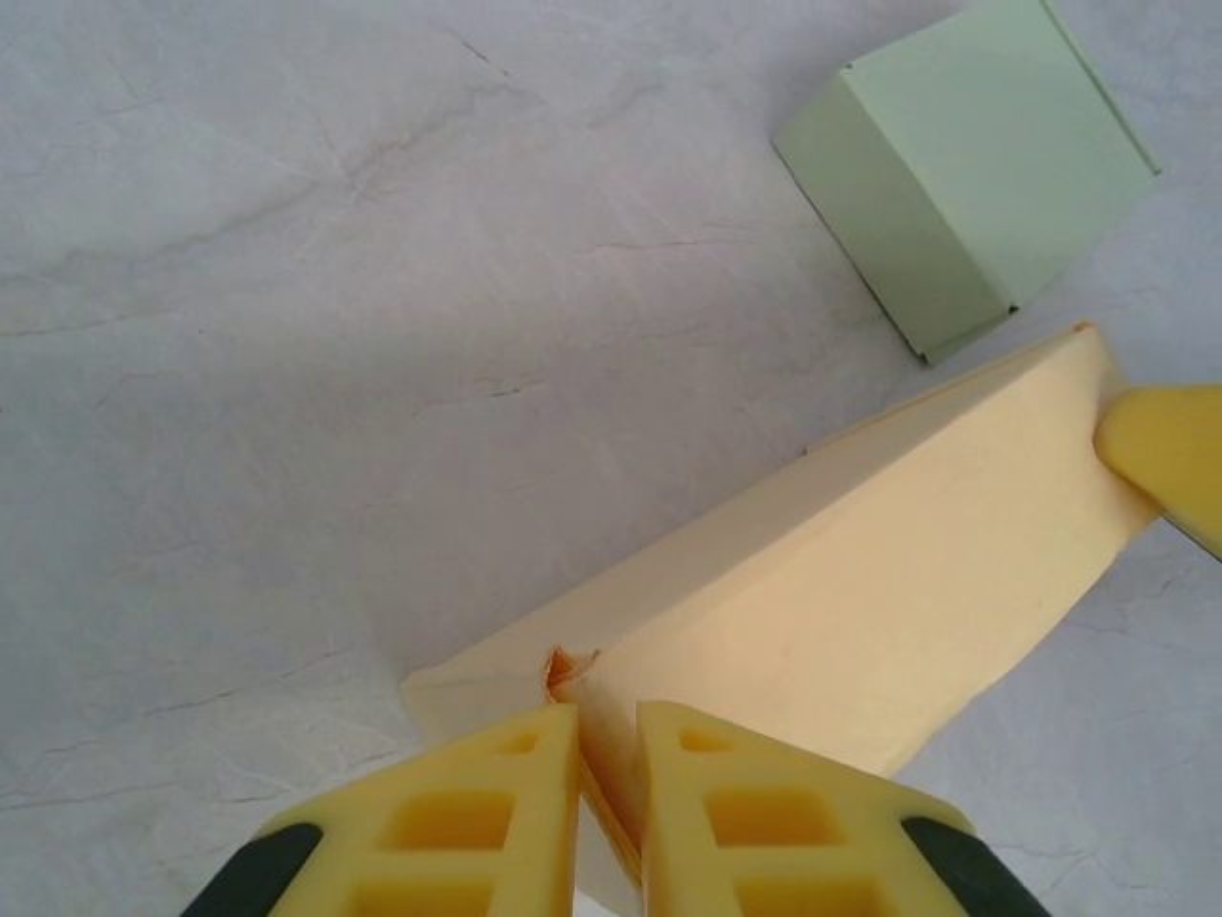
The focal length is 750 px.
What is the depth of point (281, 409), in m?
0.185
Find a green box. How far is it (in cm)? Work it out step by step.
Pixel: (974, 172)
Opposite edges: (889, 45), (1051, 281)
Apparent span = √((1051 - 889)² + (281 - 45)²) = 286 px
Actual span ≈ 10.3 cm
Distance = focal length · actual span / apparent span = 750 · 10.3 / 286 = 27.0 cm
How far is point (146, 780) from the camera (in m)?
0.155
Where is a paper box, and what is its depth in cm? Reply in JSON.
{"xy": [898, 574], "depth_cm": 12.1}
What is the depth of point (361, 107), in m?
0.216
